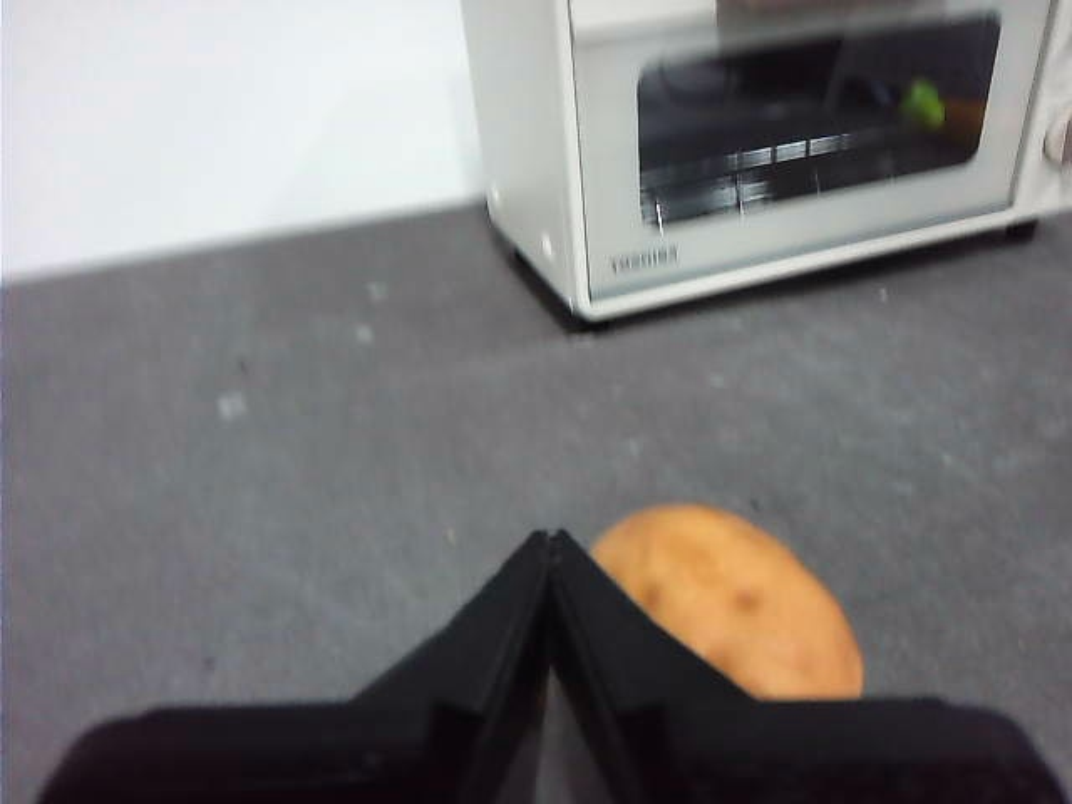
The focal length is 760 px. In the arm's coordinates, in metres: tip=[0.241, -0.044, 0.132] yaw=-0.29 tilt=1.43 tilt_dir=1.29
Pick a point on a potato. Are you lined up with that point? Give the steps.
Potato: pixel (729, 597)
Where the gripper would land if it went straight down: below the picture
Gap right in the picture ≈ 0.043 m
Gap up in the picture ≈ 0.063 m
Picture right, in the arm's axes = (cos(yaw), sin(yaw)) = (cos(-0.29), sin(-0.29)) = (0.958, -0.286)
Picture up, in the arm's axes = (-sin(yaw), cos(yaw)) = (0.286, 0.958)
Move = gap right × picture right + gap up × picture up = 0.043 × (0.958, -0.286) + 0.063 × (0.286, 0.958) = (0.059, 0.048) m
Target = tip + move = (0.241, -0.044) + (0.059, 0.048) = (0.300, 0.004) m
Distance to move = √(0.059² + 0.048²) = 0.076 m
Lined up (within 0.02 m)? 0.076 ≥ 0.02, so no
